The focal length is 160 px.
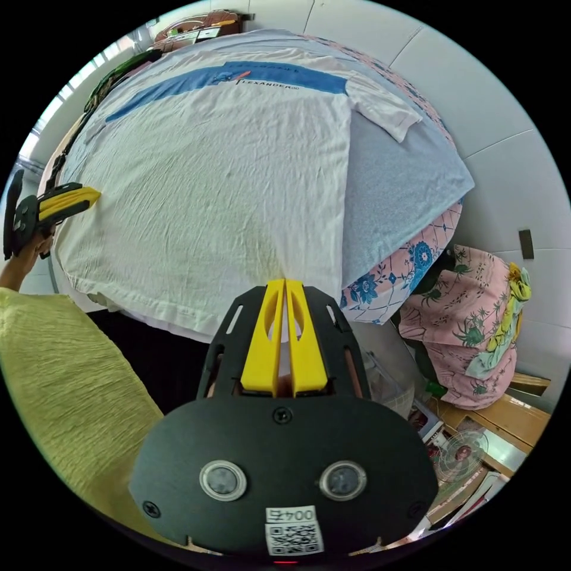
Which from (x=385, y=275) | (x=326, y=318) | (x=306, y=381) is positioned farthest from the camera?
(x=385, y=275)

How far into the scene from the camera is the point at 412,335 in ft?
2.592

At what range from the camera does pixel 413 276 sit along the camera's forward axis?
217 millimetres

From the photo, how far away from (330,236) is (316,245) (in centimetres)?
2.0

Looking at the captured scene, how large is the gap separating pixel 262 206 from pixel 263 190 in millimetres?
21

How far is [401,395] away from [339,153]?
1165 mm

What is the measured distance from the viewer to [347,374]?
0.201 ft

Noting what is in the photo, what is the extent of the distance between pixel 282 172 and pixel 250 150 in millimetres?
57

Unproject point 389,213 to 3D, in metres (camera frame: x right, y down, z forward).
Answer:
(0.154, -0.114, 0.201)

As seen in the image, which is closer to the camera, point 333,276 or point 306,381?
point 306,381

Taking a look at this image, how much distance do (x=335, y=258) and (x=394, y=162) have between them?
22.6cm

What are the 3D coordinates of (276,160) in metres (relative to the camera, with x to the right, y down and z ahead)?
(-0.011, -0.170, 0.177)

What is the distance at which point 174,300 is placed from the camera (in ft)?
0.573

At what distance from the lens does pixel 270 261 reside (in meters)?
0.186

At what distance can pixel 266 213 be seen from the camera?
18.2cm

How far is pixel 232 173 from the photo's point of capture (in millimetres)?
173

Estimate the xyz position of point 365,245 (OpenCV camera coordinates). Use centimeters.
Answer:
(10.5, -6.0, 19.7)

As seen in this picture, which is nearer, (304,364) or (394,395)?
(304,364)

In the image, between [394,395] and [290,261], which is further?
[394,395]

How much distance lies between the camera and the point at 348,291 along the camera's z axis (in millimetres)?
203

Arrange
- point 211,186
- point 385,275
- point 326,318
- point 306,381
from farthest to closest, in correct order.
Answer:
point 385,275 > point 211,186 > point 326,318 > point 306,381

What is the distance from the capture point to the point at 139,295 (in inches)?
6.51

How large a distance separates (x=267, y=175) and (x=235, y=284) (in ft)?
0.460
